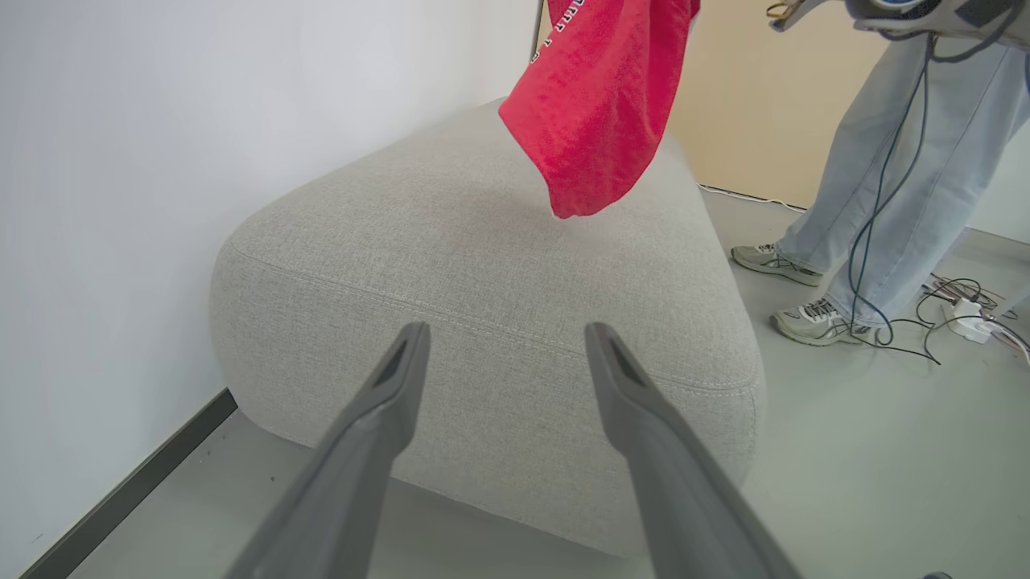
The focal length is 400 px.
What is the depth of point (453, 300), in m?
0.32
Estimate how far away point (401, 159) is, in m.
0.51
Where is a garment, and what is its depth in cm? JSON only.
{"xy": [599, 104], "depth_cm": 25.3}
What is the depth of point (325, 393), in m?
0.36
